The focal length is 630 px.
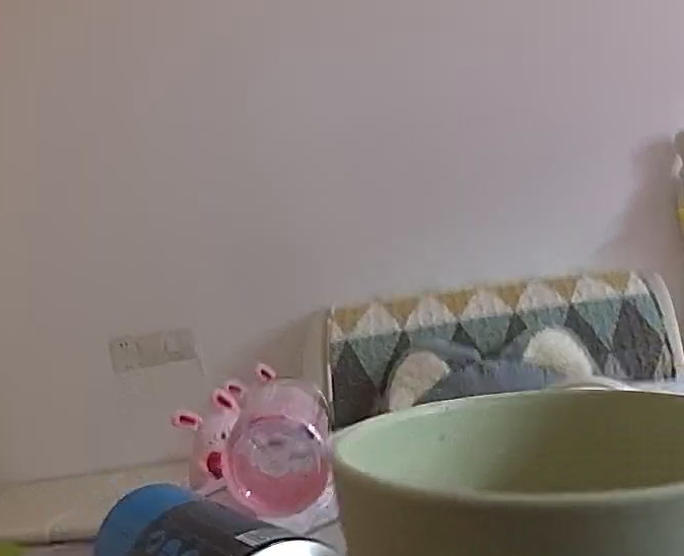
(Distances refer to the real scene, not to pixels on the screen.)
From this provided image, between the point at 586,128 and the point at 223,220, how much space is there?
849 mm

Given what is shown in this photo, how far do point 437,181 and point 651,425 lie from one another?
1288 millimetres

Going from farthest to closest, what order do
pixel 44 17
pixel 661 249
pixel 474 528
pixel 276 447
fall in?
pixel 44 17 > pixel 661 249 > pixel 276 447 > pixel 474 528

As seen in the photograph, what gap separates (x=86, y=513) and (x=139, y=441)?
1.001 feet

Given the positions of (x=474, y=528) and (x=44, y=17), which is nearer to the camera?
(x=474, y=528)

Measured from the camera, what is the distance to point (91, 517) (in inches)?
49.12

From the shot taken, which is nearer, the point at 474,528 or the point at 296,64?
the point at 474,528

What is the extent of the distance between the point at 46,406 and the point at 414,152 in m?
1.202

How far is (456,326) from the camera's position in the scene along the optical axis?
46.94 inches

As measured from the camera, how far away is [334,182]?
1.425 metres

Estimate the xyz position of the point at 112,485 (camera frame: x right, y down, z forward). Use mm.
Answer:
(-607, 480, 1463)

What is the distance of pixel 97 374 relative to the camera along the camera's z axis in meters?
1.593

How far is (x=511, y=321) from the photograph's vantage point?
3.834ft

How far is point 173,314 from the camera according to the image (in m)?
1.531

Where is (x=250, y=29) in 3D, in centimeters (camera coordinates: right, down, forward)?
(-25.1, -60.9, 144.8)

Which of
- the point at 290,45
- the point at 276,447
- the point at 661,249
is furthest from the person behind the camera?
the point at 290,45

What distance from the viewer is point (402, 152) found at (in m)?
1.388

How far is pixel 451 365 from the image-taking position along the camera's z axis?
1077mm

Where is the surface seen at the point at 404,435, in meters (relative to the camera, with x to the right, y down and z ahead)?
(0.012, 0.030, 0.118)

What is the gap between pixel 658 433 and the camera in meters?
0.114

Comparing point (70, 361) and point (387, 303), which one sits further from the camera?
point (70, 361)

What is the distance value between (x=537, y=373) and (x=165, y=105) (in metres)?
1.110

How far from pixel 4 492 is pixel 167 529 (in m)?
1.774
